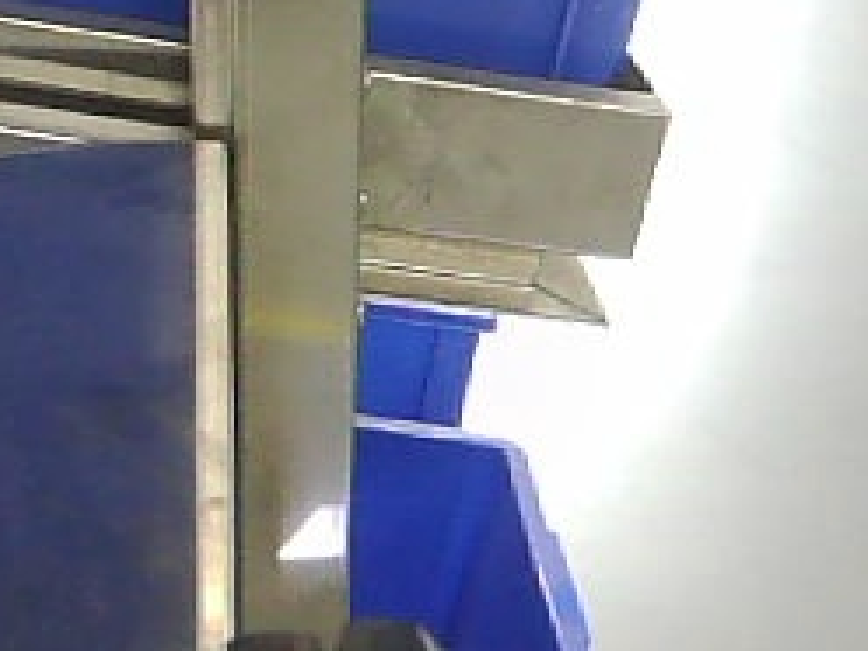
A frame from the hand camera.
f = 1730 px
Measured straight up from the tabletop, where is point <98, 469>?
0.0 inches

